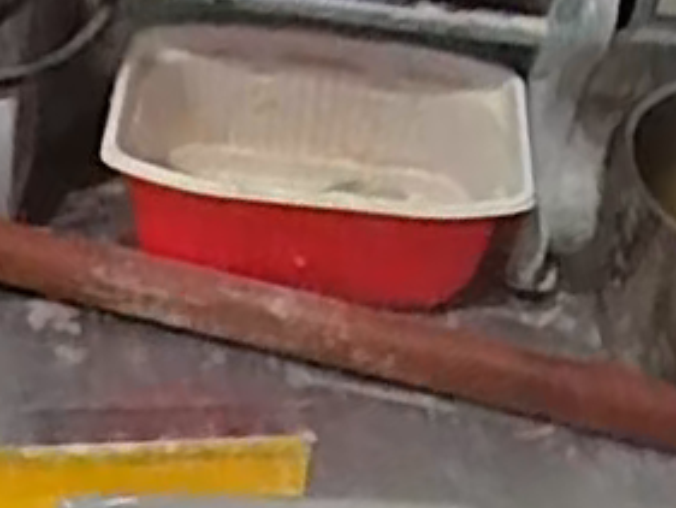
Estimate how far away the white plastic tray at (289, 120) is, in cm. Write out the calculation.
Opposite edges: (111, 98), (530, 142)
Physical size ≈ 21.7 cm
Size in pixels = √((530 − 111)² + (142 − 98)²) = 421 px
Focal length ≈ 1420 px
Distance from the camera = focal length × physical size ÷ size in pixels = 1420 × 21.7 ÷ 421 = 73.2 cm
